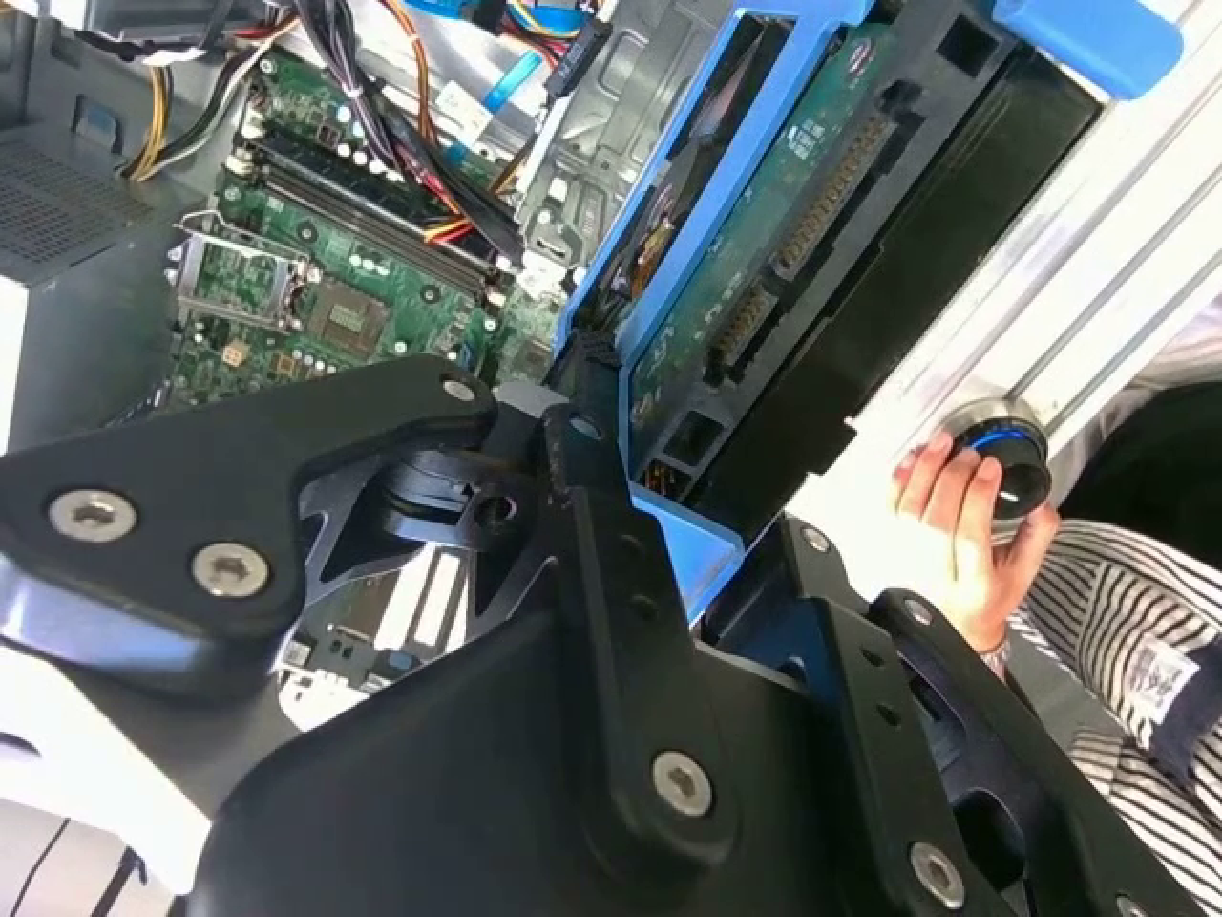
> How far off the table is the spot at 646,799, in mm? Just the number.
401
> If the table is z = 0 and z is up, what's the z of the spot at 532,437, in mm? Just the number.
334
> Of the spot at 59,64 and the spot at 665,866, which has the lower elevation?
spot at 59,64
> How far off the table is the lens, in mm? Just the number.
437
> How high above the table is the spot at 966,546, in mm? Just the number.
74
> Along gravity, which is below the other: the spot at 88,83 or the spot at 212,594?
spot at 88,83
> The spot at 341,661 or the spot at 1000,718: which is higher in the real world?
spot at 1000,718
